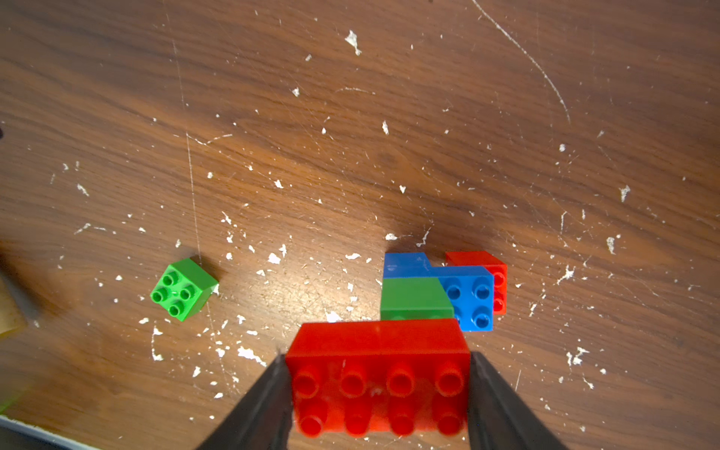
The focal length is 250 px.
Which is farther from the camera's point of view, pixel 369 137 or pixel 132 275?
pixel 132 275

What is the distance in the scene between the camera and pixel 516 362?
20.6 cm

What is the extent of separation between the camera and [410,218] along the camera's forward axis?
0.645ft

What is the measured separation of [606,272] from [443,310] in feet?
0.558

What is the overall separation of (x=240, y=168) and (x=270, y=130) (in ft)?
0.122

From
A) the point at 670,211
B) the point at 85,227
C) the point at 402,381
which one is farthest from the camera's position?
the point at 85,227

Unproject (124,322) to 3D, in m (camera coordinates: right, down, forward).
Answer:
(-0.220, 0.079, 0.224)

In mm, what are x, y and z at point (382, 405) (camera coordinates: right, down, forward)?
(3, 55, 84)

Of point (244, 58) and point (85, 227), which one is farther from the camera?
point (85, 227)

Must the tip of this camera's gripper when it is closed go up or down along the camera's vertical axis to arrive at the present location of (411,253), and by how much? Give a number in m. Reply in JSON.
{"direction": "up", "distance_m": 0.032}

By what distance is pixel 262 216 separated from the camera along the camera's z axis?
0.669ft

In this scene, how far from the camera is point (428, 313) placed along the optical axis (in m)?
0.109

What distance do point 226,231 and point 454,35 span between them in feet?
0.731

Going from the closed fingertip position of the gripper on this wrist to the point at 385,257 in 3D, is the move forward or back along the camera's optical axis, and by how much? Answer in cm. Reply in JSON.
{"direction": "forward", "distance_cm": 9.3}

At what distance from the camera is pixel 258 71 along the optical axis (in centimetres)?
19.0

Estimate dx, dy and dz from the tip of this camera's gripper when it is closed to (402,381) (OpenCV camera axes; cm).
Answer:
(0.9, -0.4, -1.4)

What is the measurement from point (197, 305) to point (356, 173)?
0.161m

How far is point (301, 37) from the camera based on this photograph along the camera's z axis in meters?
0.186

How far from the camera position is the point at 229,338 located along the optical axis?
0.719 feet

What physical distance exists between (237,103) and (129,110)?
89mm

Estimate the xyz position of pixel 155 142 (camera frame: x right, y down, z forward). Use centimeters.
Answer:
(-17.4, -6.3, 20.2)

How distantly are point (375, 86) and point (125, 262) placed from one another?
0.820 ft

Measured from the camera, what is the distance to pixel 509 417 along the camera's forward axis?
0.060m

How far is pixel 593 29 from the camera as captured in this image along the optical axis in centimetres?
17.3

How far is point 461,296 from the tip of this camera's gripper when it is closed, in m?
0.067

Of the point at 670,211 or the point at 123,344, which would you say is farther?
the point at 123,344

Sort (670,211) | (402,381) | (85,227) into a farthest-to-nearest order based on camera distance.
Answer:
(85,227)
(670,211)
(402,381)
